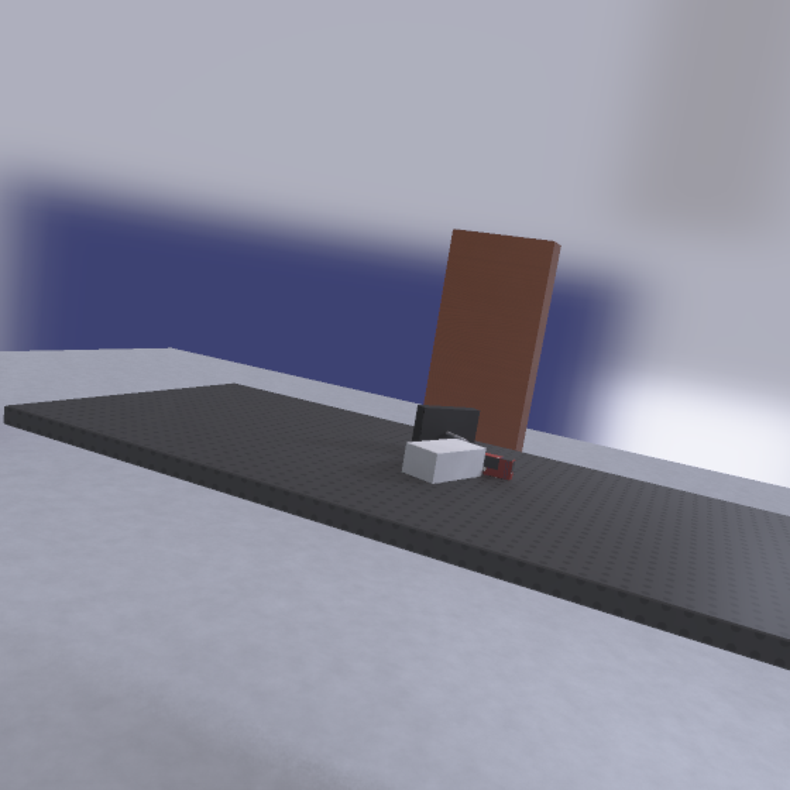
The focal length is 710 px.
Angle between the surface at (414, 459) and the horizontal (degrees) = 90
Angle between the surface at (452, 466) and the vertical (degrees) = 0
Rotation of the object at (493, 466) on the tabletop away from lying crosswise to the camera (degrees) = 22
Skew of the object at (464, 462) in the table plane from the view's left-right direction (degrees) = 47
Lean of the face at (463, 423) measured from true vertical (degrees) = 0
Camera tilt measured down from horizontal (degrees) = 9
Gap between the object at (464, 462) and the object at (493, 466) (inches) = 0.4
